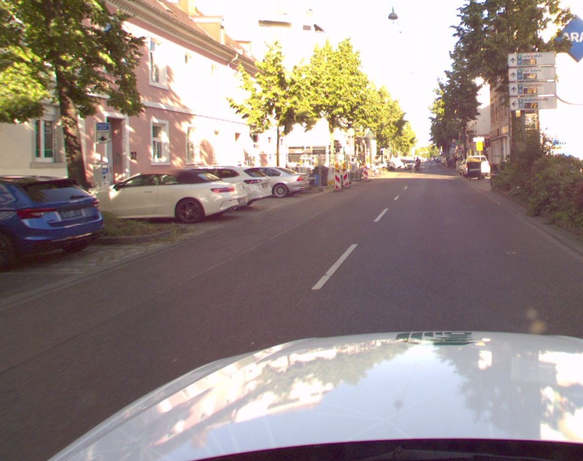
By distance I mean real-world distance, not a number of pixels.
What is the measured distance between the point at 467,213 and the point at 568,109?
19762 mm

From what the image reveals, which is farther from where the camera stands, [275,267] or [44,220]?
[44,220]

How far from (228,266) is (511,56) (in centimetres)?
1598

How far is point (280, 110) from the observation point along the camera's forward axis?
23.9 metres

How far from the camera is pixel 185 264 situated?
28.1 feet

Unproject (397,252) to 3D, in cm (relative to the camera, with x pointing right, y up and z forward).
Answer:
(178, -39, 781)

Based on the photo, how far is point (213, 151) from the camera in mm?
29042

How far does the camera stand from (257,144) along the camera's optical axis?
117 feet

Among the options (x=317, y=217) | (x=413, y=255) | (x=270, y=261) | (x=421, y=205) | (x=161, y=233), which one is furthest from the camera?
(x=421, y=205)

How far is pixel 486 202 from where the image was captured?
14864 millimetres

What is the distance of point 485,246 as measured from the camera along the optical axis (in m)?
7.60

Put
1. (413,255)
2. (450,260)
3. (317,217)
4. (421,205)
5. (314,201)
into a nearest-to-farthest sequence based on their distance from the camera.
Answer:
1. (450,260)
2. (413,255)
3. (317,217)
4. (421,205)
5. (314,201)

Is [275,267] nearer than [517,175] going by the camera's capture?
Yes

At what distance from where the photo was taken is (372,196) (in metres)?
20.1

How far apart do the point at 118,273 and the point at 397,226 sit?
17.8 ft

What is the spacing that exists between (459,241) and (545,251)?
1699 millimetres

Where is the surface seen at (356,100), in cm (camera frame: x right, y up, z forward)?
(481, 962, 3481)

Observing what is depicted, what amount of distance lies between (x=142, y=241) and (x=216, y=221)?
3.33m

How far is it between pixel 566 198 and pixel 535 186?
2938mm

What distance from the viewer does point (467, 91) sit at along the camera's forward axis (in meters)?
40.8

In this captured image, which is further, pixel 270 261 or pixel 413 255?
pixel 270 261

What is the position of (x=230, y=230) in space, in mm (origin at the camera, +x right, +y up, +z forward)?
(-1302, 33, 12161)

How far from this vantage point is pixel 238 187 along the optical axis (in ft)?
46.5
